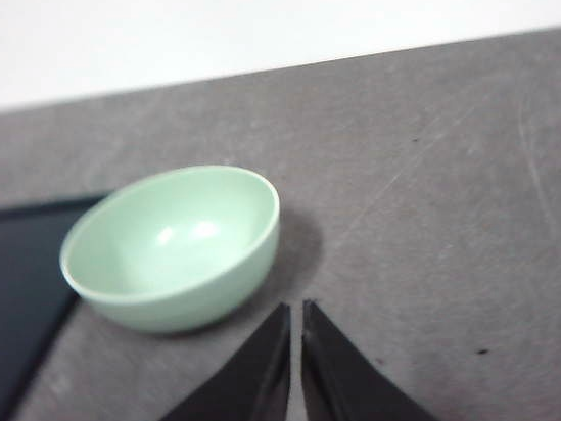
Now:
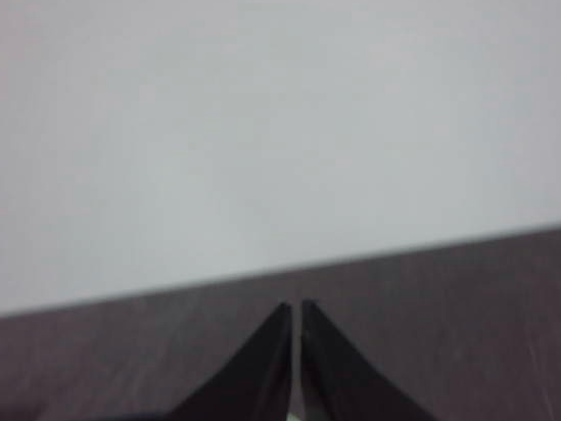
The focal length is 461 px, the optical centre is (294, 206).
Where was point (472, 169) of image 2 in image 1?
out of view
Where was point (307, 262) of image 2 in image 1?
[281, 61]
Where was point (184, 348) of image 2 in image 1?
[143, 140]
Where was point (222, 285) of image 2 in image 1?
[187, 87]
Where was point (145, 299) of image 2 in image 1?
[103, 101]
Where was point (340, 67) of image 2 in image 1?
out of view
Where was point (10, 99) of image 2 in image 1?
out of view
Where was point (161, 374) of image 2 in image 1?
[118, 162]
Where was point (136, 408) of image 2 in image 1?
[90, 190]
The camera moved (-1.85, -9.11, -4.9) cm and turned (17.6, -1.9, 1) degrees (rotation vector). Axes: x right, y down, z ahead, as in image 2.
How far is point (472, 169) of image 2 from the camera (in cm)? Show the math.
Match in image 1: out of view, so can't triangulate
Depth: about 72.1 cm
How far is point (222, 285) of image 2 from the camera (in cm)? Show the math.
Match in image 1: (187, 87)
Lens distortion: small
Without the rotation = (187, 87) rotated by (-17.6, 1.9, -1) degrees = (205, 233)
Disparity in y = 233 - 285 = -52 px
Pixels from centre = 233 - 206 = 27 px
Depth = (focal length * move down - pixels from centre * move ahead) / disparity = (461 * (-9.11) - 27 * (-4.9)) / (-52) = (-4199.71 - (-132.3)) / (-52) = -4067.41 / (-52) = 78.2 cm
